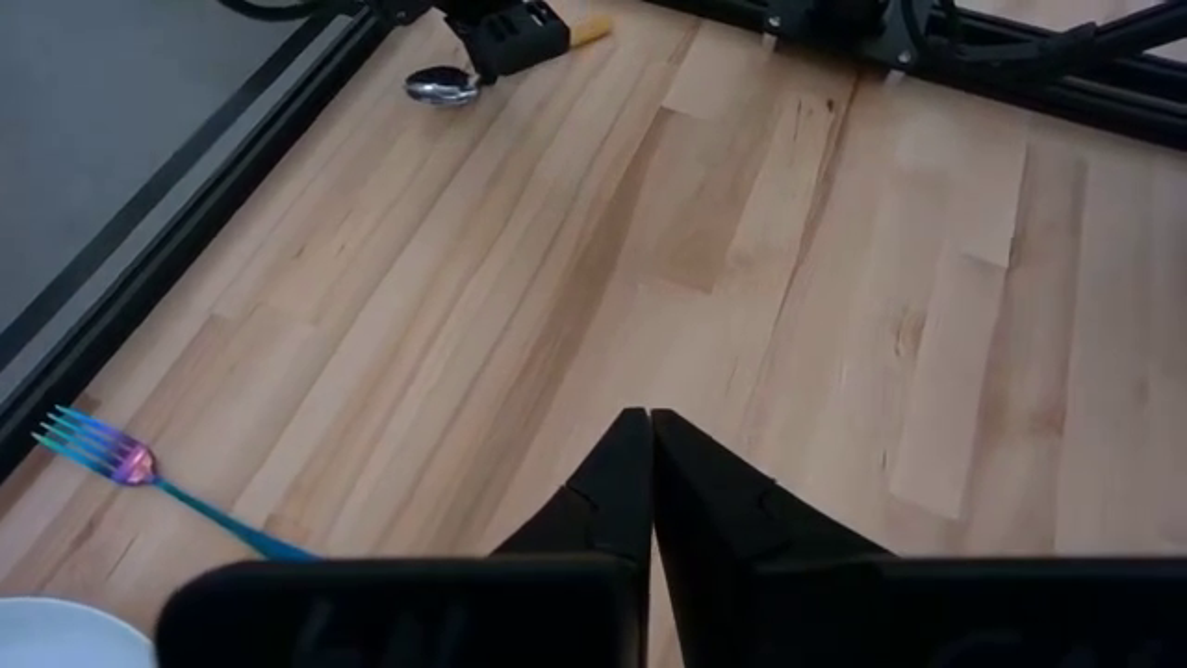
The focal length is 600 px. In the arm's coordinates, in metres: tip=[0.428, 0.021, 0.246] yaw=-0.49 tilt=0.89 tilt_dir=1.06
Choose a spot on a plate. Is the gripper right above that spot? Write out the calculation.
Plate: at (63, 633)
Where the gripper would land: (603, 613)
Error right in the picture ≈ -0.269 m
Error up in the picture ≈ -0.013 m
Picture right, in the arm's axes = (cos(yaw), sin(yaw)) = (cos(-0.49), sin(-0.49)) = (0.882, -0.471)
Picture up, in the arm's axes = (-sin(yaw), cos(yaw)) = (0.471, 0.882)
Move = error right × picture right + error up × picture up = -0.269 × (0.882, -0.471) + (-0.013) × (0.471, 0.882) = (-0.243, 0.115) m
New position = tip + move = (0.428, 0.021) + (-0.243, 0.115) = (0.185, 0.136) m
Distance to move = √((-0.243)² + 0.115²) = 0.269 m
Lined up (within 0.02 m)? 0.269 ≥ 0.02, so no
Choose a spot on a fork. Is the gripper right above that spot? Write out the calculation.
Fork: at (93, 444)
Where the gripper would land: (603, 613)
Error right in the picture ≈ -0.302 m
Error up in the picture ≈ 0.087 m
Picture right, in the arm's axes = (cos(yaw), sin(yaw)) = (cos(-0.49), sin(-0.49)) = (0.882, -0.471)
Picture up, in the arm's axes = (-sin(yaw), cos(yaw)) = (0.471, 0.882)
Move = error right × picture right + error up × picture up = -0.302 × (0.882, -0.471) + 0.087 × (0.471, 0.882) = (-0.225, 0.219) m
New position = tip + move = (0.428, 0.021) + (-0.225, 0.219) = (0.203, 0.240) m
Distance to move = √((-0.225)² + 0.219²) = 0.314 m
Lined up (within 0.02 m)? 0.314 ≥ 0.02, so no
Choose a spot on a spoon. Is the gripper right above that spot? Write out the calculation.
Spoon: at (438, 86)
Where the gripper would land: (603, 613)
Error right in the picture ≈ -0.131 m
Error up in the picture ≈ 0.373 m
Picture right, in the arm's axes = (cos(yaw), sin(yaw)) = (cos(-0.49), sin(-0.49)) = (0.882, -0.471)
Picture up, in the arm's axes = (-sin(yaw), cos(yaw)) = (0.471, 0.882)
Move = error right × picture right + error up × picture up = -0.131 × (0.882, -0.471) + 0.373 × (0.471, 0.882) = (0.060, 0.391) m
New position = tip + move = (0.428, 0.021) + (0.060, 0.391) = (0.488, 0.412) m
Distance to move = √(0.060² + 0.391²) = 0.396 m
Lined up (within 0.02 m)? 0.396 ≥ 0.02, so no
